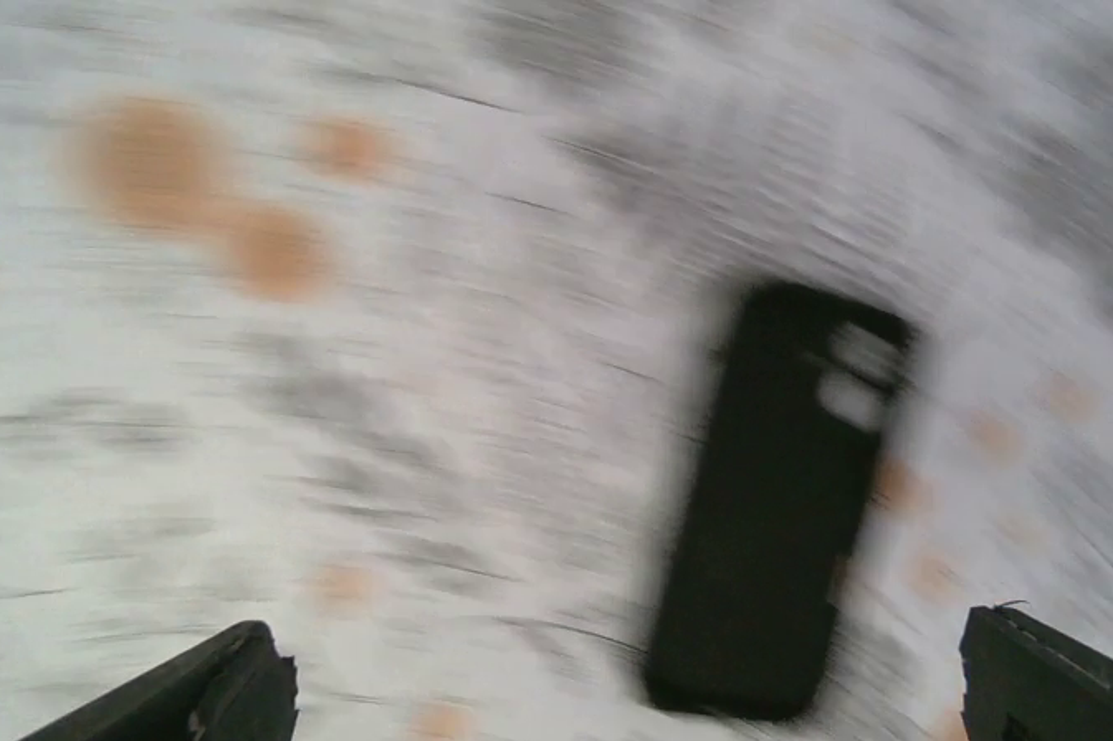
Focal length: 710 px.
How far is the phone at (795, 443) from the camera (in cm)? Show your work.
Real span ~ 15.8 cm
Opposite edges: (723, 715), (835, 294)
Span in pixels = sqrt((835 - 723)**2 + (715 - 294)**2) = 436 px
Depth = focal length * real span / span in pixels = 710 * 15.8 / 436 = 25.7 cm
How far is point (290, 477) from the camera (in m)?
0.220
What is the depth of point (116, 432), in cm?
20.9
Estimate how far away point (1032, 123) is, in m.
0.264
